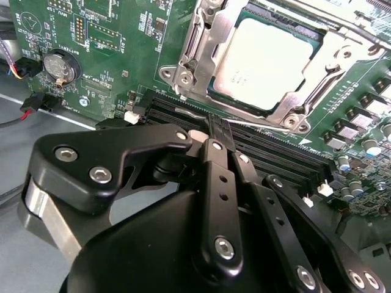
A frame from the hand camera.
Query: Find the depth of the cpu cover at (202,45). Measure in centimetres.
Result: 12.5 centimetres
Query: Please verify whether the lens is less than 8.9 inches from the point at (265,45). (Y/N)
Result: Y
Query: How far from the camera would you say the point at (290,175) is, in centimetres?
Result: 18.5 centimetres
